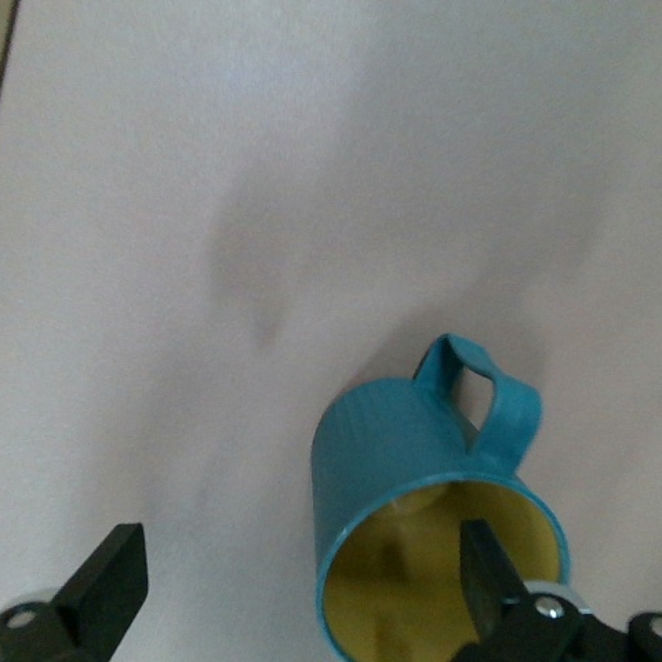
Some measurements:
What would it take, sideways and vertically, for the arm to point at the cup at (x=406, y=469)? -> About 3.0 cm right and 2.2 cm up.
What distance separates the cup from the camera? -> Estimated at 15.2 cm.
